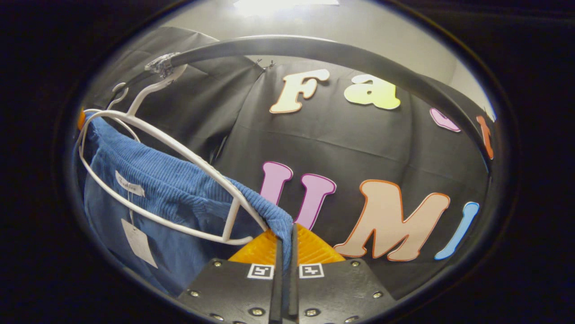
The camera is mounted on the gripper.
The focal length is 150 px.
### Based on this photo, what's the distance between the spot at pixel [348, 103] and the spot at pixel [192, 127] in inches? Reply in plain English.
28.1 in

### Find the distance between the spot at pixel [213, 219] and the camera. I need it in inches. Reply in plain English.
5.5 in, roughly.

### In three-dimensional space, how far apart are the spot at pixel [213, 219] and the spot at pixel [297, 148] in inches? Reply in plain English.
Roughly 15.8 in.

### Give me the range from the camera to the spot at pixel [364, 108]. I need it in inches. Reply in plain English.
Somewhere near 16.8 in.

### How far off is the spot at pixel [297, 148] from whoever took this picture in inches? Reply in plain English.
19.5 in, roughly.

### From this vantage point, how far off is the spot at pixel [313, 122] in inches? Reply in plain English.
19.7 in or so.

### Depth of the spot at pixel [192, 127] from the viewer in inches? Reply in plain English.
Around 22.2 in.

